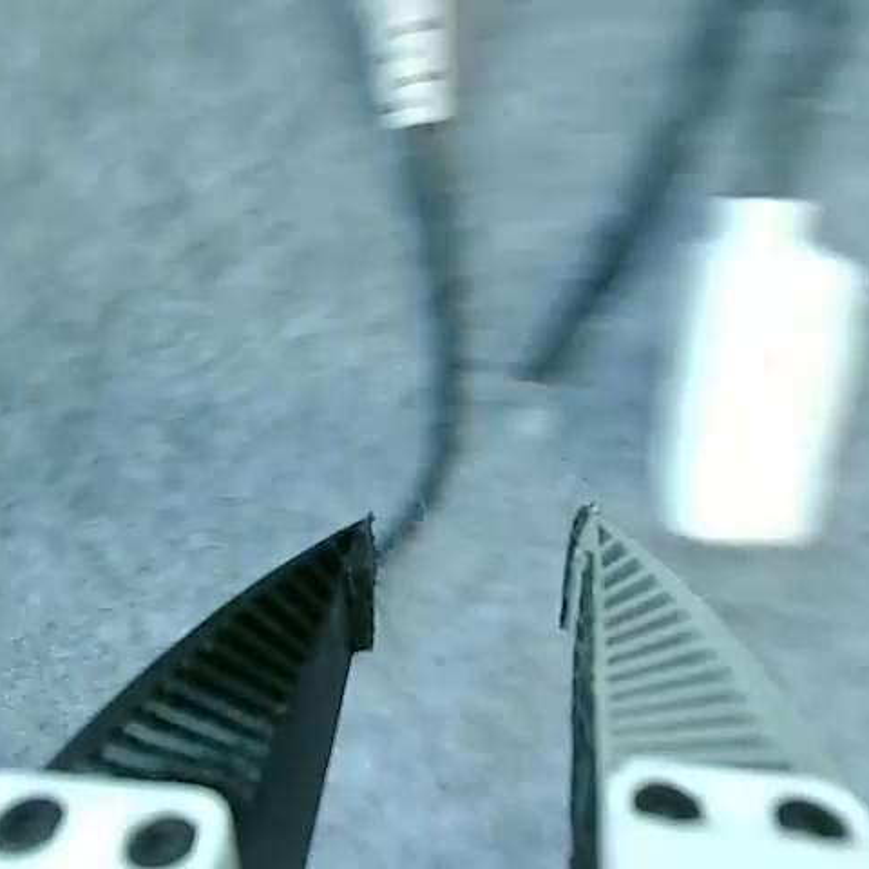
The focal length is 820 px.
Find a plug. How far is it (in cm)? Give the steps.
Pixel: (406, 55)
Edges: (372, 64), (455, 64)
Span in pixels = 455 - 372 = 83 px
Real span ≈ 1.5 cm
Depth = focal length · real span / span in pixels = 820 · 1.5 / 83 = 14.8 cm
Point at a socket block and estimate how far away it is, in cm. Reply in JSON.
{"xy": [754, 372], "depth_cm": 15.1}
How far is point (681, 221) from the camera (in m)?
0.148
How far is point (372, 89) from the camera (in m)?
0.145
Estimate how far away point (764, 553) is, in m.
0.172
